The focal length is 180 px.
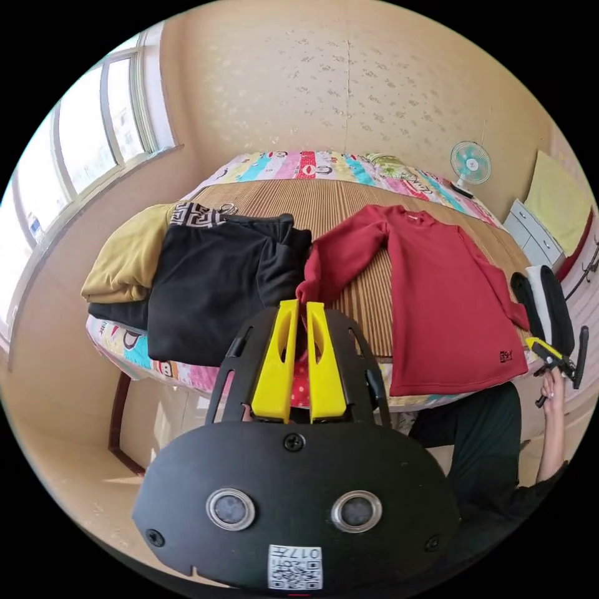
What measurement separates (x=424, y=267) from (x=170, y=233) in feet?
2.016

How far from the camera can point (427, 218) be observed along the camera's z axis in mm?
559

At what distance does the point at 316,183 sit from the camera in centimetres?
71.8

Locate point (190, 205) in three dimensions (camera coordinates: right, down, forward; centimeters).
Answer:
(-24.5, -21.7, 30.8)

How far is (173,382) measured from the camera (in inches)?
12.16

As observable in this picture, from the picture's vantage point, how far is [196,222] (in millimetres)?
305

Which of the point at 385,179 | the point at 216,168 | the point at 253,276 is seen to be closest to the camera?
the point at 253,276

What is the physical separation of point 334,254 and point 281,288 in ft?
0.623

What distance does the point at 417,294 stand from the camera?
0.364 metres

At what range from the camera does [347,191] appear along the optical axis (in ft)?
2.205

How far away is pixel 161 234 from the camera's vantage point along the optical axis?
10.44 inches

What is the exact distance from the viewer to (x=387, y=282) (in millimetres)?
388

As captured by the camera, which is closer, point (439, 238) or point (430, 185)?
point (439, 238)

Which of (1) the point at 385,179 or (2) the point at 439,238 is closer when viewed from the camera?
(2) the point at 439,238

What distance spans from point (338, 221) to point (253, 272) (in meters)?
0.372

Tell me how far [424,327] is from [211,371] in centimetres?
44.1

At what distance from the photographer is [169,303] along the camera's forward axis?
0.766ft

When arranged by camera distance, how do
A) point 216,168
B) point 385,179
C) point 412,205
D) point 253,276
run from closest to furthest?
1. point 253,276
2. point 412,205
3. point 385,179
4. point 216,168

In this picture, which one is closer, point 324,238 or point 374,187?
point 324,238

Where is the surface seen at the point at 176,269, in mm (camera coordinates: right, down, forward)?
(-220, -61, 263)

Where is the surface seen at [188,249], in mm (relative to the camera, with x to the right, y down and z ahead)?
(-213, -102, 283)

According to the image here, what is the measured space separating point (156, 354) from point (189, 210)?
29.4 cm

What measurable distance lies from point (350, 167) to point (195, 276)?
3.890 feet
